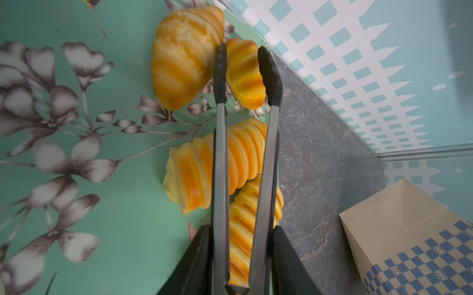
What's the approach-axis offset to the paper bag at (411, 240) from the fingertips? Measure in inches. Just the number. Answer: 4.9
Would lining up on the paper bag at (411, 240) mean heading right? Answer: Yes
